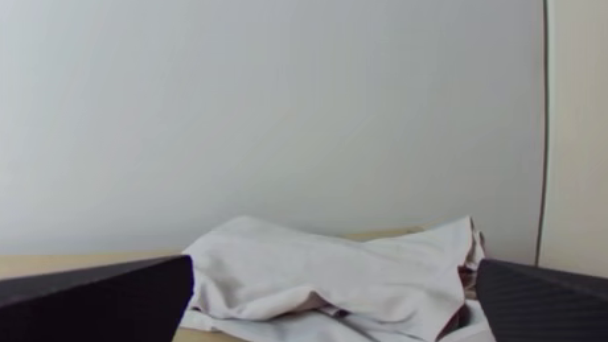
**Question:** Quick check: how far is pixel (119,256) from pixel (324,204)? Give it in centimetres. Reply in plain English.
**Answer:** roughly 27.7cm

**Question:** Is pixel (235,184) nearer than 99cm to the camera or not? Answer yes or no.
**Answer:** yes

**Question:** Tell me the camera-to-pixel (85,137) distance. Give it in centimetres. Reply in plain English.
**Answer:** 53.4cm from the camera.

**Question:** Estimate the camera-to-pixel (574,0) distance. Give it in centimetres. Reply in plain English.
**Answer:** About 58.2cm.

